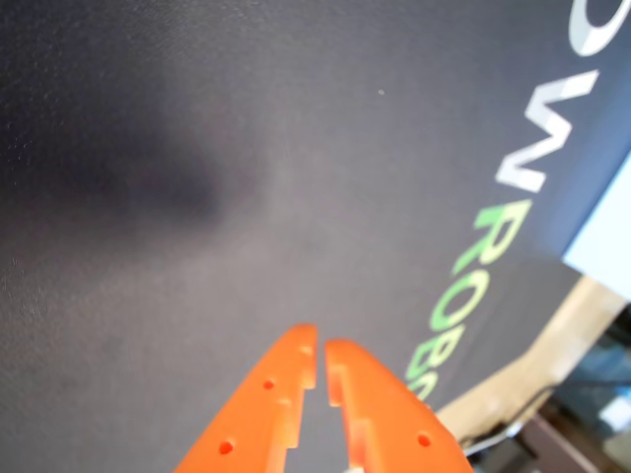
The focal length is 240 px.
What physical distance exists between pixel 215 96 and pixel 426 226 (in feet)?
0.59

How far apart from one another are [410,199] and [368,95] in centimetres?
8.3

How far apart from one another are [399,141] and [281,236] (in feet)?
0.32

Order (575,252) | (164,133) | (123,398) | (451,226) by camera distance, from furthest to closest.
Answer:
1. (575,252)
2. (451,226)
3. (123,398)
4. (164,133)

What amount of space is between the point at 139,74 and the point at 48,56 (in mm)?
27

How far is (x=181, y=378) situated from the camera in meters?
0.16

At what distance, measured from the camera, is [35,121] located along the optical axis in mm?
85

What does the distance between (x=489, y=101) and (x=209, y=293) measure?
0.764 ft

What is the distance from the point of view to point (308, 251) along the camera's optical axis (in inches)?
6.42

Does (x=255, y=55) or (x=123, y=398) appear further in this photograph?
(x=123, y=398)

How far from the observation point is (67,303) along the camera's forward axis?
0.375 ft

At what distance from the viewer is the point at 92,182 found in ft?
0.33

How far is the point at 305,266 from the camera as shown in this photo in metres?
0.17

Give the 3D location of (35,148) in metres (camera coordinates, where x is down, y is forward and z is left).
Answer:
(-0.033, 0.088, 0.101)

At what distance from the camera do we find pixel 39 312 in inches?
4.35

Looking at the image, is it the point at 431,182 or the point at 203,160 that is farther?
the point at 431,182

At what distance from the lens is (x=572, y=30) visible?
17.7 centimetres

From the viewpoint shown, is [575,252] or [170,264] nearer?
[170,264]

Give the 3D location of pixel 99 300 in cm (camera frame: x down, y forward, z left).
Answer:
(3.2, 12.0, 10.4)

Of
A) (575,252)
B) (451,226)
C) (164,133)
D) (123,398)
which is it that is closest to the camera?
(164,133)

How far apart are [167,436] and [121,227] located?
0.17 meters

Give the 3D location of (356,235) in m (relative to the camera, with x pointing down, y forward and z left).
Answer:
(-0.001, 0.175, -0.035)

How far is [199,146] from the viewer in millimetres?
110
